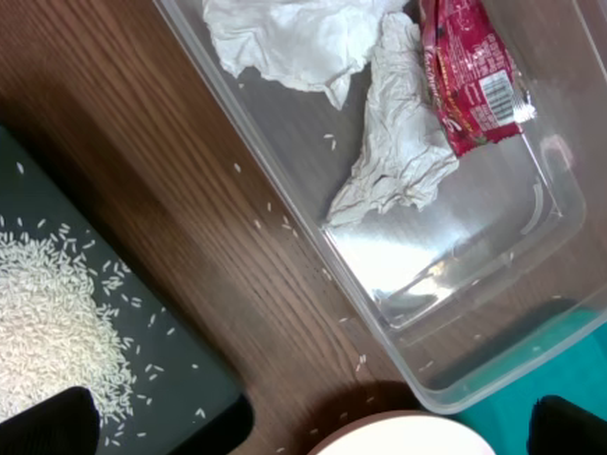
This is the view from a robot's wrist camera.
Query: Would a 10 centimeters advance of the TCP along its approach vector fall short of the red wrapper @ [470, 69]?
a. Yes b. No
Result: a
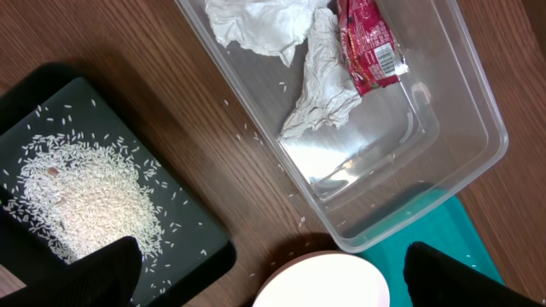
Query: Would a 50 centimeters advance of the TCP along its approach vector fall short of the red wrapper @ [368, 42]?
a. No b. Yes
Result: a
